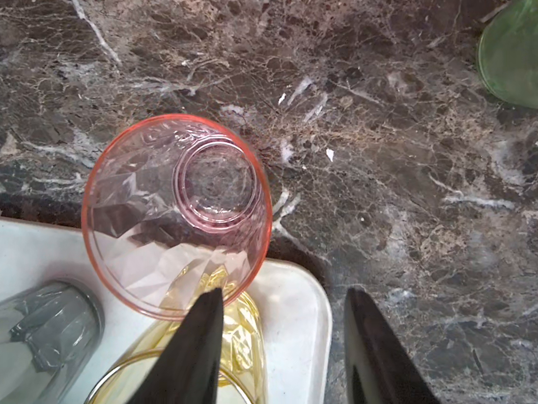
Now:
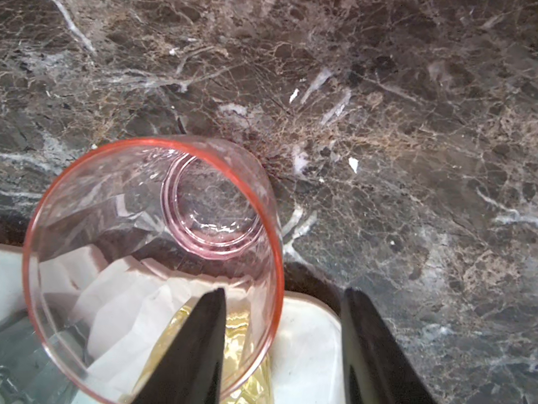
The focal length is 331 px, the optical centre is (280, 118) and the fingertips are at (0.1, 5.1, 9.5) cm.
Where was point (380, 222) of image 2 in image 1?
[351, 202]
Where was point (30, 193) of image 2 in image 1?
[60, 180]
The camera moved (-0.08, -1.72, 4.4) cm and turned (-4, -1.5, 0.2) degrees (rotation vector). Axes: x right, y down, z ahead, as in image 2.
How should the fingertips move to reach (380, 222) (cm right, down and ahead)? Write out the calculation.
Same point in image 1: (351, 202)
Lens distortion: small
With the camera's turn undone = (351, 202) rotated by (4, 1.5, -0.2) degrees = (359, 178)
Disparity in y = 178 − 222 = -44 px
Pixels from centre = 178 − 118 = 60 px
Depth = (focal length × move down − pixels from centre × move ahead) / disparity = (331 × (-1.72) − 60 × 4.4) / (-44) = (-569.32 − 264) / (-44) = -833.32 / (-44) = 18.9 cm
Right of the camera ≈ 5.7 cm
Down from the camera ≈ 5.5 cm
Offset = (right, down, depth) − fingertips = (5.7, 5.5, 18.9) − (0.1, 5.1, 9.5) = (5.6, 0.4, 9.4) cm
Between the fingers? no
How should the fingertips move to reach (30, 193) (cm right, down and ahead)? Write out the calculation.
Same point in image 1: (60, 180)
Lens distortion: small
With the camera's turn undone = (60, 180) rotated by (4, 1.5, -0.2) degrees = (75, 156)
Disparity in x = 75 − 30 = 45 px
Pixels from centre = 75 − 280 = -205 px
Depth = (focal length × move right − pixels from centre × move ahead) / disparity = (331 × (-0.08) − (-205) × 4.4) / 45 = (-26.48 − (-902)) / 45 = 875.52 / 45 = 19.5 cm
Right of the camera ≈ -14.8 cm
Down from the camera ≈ 4.1 cm
Offset = (right, down, depth) − fingertips = (-14.8, 4.1, 19.5) − (0.1, 5.1, 9.5) = (-14.9, -1.0, 10.0) cm
Between the fingers? no
